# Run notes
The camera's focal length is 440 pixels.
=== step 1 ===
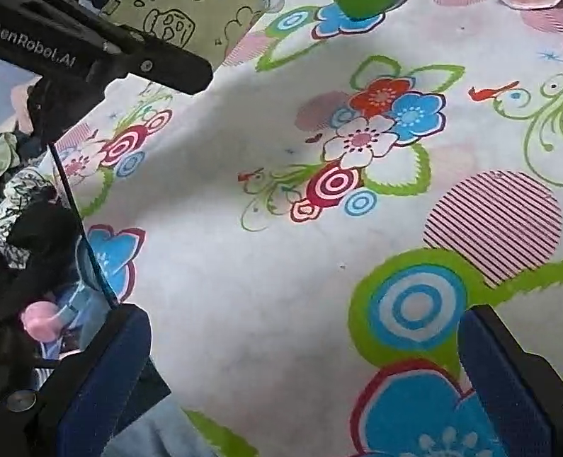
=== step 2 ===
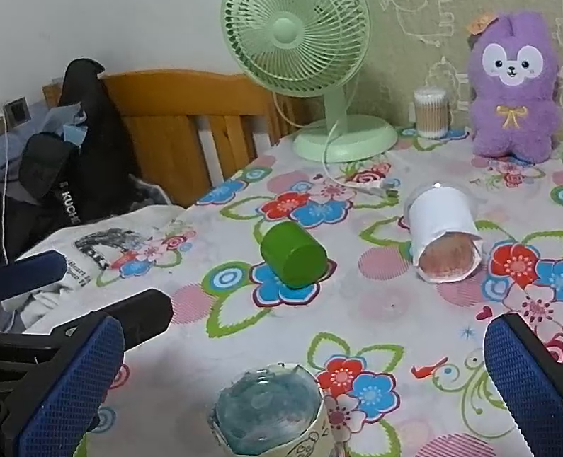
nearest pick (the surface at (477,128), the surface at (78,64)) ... surface at (477,128)
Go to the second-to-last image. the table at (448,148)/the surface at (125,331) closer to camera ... surface at (125,331)
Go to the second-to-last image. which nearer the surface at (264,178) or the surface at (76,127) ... surface at (264,178)
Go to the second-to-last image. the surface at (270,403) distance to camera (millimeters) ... 160
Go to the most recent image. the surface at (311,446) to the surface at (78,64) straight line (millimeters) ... 1130
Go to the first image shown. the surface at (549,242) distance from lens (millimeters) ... 149
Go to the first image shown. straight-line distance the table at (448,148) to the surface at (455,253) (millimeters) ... 62
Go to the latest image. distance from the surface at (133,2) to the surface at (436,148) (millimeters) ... 795
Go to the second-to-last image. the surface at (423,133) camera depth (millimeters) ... 215
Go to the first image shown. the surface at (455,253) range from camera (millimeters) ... 167
